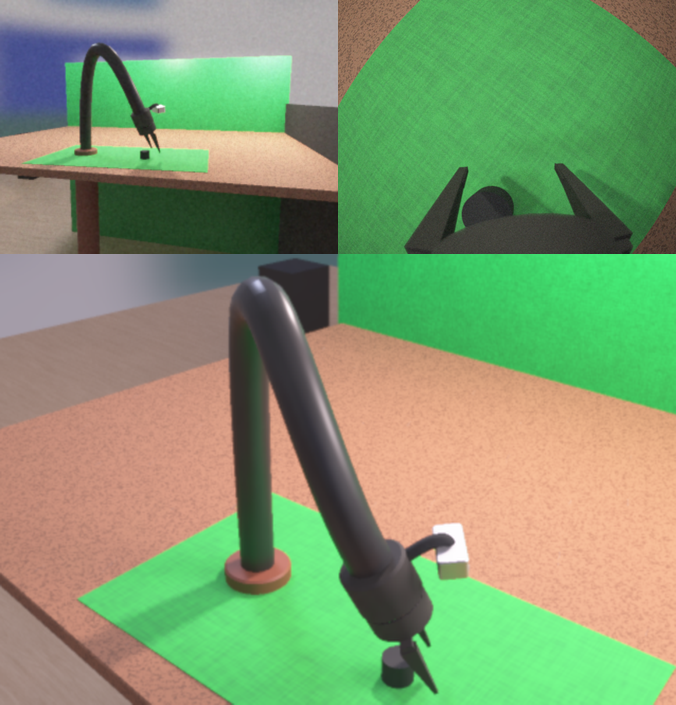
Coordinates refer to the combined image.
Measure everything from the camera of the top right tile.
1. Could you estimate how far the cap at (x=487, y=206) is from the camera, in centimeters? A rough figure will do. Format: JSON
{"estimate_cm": 14}
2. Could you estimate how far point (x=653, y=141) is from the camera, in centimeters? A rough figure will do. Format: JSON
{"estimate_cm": 16}
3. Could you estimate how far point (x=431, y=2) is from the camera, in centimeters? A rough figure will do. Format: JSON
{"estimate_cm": 20}
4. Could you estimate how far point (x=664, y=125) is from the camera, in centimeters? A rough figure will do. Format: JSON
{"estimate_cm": 16}
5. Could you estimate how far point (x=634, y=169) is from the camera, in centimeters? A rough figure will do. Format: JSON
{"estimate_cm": 16}
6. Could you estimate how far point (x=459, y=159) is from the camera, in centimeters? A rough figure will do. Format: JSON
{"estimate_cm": 17}
